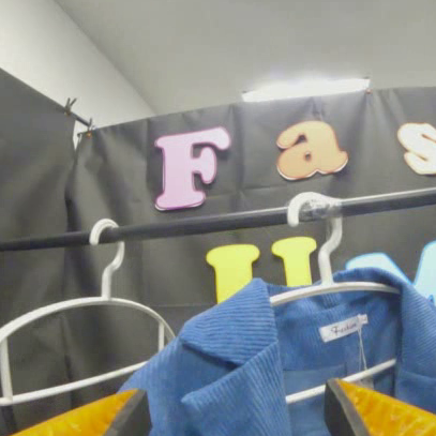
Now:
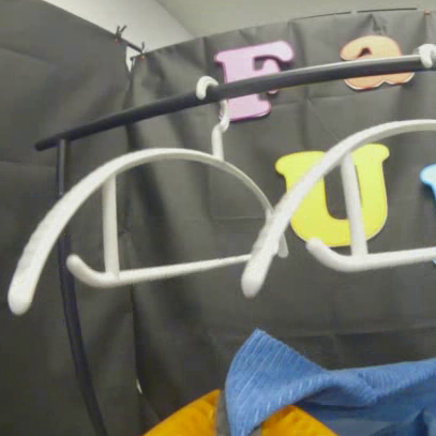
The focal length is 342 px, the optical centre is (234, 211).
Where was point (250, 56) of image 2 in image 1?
[189, 143]
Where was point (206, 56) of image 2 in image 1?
[148, 139]
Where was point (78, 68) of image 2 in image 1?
[25, 143]
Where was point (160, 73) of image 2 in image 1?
[103, 154]
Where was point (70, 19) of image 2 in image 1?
[23, 90]
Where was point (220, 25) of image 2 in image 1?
[172, 96]
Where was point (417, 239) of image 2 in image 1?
hidden
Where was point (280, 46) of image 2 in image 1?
[218, 133]
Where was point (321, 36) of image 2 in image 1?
[260, 122]
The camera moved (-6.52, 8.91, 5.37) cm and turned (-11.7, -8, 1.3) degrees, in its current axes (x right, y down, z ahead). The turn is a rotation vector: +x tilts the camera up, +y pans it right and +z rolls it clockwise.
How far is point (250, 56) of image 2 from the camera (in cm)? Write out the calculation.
Same point in image 1: (189, 143)
Lens distortion: too large to triangulate
Estimated depth ≈ 106.7 cm
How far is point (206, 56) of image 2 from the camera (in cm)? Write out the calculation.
Same point in image 1: (148, 139)
Lens distortion: too large to triangulate
Estimated depth ≈ 112.8 cm
